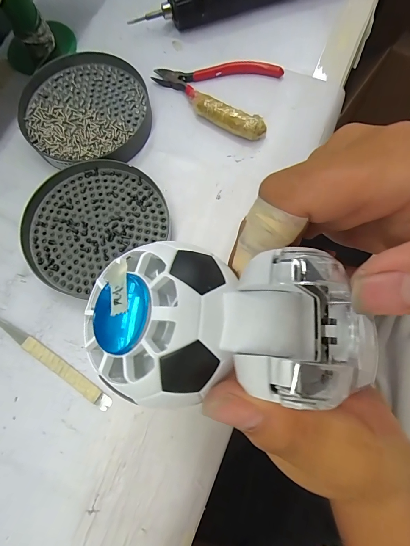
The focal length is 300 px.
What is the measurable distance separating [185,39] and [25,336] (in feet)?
1.03

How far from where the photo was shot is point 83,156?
255 mm

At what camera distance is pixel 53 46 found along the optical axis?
0.983 feet

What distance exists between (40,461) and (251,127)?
11.95 inches

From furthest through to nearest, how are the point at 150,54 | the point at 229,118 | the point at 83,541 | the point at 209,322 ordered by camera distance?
the point at 150,54 > the point at 229,118 > the point at 83,541 > the point at 209,322

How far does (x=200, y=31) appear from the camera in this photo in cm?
29.8

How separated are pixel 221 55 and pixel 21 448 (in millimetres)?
394

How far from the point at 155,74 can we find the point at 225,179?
13.3 centimetres

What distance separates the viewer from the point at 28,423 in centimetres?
21.3

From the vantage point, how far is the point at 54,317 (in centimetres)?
23.5

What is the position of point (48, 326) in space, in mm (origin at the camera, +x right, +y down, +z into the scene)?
(-123, 42, 232)

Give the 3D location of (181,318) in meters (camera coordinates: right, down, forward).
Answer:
(-0.007, 0.014, 0.090)

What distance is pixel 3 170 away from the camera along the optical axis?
0.27m

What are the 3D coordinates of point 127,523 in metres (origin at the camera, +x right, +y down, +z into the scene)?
(-0.052, 0.166, 0.197)

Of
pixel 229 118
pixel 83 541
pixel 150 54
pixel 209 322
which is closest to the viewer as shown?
pixel 209 322

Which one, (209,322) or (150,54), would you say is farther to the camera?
(150,54)

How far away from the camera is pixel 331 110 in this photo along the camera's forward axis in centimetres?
28.4

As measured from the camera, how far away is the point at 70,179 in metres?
0.25

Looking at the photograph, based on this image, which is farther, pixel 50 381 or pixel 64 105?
pixel 64 105

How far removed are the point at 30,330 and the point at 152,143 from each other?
192mm

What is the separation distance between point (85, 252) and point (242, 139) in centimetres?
16.9

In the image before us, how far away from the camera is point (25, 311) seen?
9.26 inches

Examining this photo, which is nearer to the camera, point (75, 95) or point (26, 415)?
point (26, 415)
